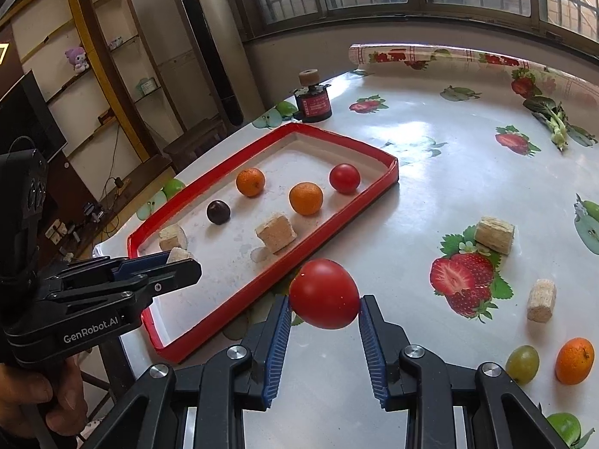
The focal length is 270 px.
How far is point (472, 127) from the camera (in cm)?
33.6
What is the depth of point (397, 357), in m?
0.073
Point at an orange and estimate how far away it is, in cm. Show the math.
Position in the image: (305, 195)
Endpoints: (289, 198), (323, 198)
Apparent size = 323 − 289 = 34 px
True size ≈ 3.4 cm
Distance = focal length × true size / apparent size = 270 × 3.4 / 34 = 27.0 cm
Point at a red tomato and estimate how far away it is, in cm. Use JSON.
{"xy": [324, 294], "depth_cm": 10.7}
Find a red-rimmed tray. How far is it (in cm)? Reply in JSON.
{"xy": [241, 270], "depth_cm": 24.6}
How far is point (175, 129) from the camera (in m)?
1.760
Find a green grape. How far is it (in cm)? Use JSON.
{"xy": [522, 363], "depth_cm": 12.1}
